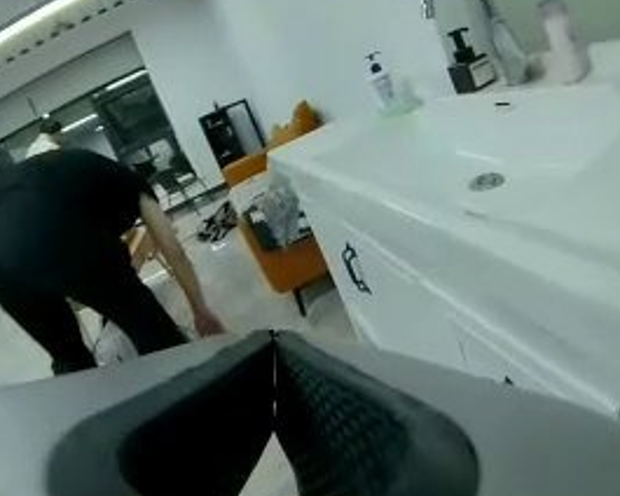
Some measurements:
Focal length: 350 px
**Give me the range from the camera to the spot at column 382, row 73. Answer in mm. Reply in plain English.**
Along the camera's viewing axis, the spot at column 382, row 73 is 903 millimeters out.

**Give me the range from the camera to the spot at column 5, row 272. Answer in mm. Reply in plain English.**
Along the camera's viewing axis, the spot at column 5, row 272 is 786 millimeters out.

**Give me the range from the camera to the spot at column 326, row 167. Answer in mm. Reply in plain English.**
Along the camera's viewing axis, the spot at column 326, row 167 is 609 millimeters out.

**Give me the range from the camera to the spot at column 424, row 73. Answer in mm. Reply in plain English.**
Along the camera's viewing axis, the spot at column 424, row 73 is 925 millimeters out.

**Give me the range from the camera to the spot at column 490, row 370. Answer in mm. Reply in plain English.**
Along the camera's viewing axis, the spot at column 490, row 370 is 429 millimeters out.

**Give me the range from the camera to the spot at column 485, row 54. Answer in mm. Reply in plain English.**
Along the camera's viewing axis, the spot at column 485, row 54 is 644 millimeters out.

**Could you tell me how far apart the spot at column 441, row 62 and the spot at column 490, row 370 really are, in mm? Reply in plain English.**
The distance of the spot at column 441, row 62 from the spot at column 490, row 370 is about 772 millimeters.

**is the spot at column 441, row 62 closer than 2000 millimeters to the camera**
yep

